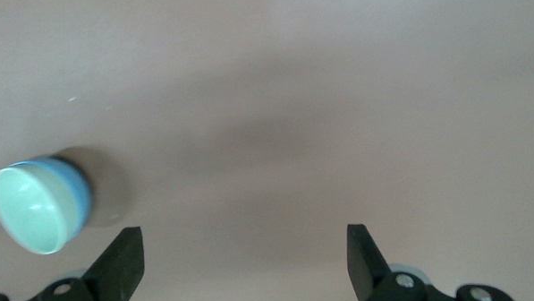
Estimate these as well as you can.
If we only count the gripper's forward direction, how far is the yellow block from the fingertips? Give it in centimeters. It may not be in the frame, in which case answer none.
none

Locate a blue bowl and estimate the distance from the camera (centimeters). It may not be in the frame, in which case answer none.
[72, 189], 48.5 cm

